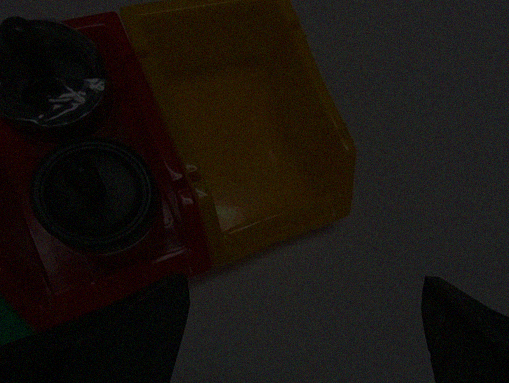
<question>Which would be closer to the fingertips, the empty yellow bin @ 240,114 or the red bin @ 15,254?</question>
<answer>red bin</answer>
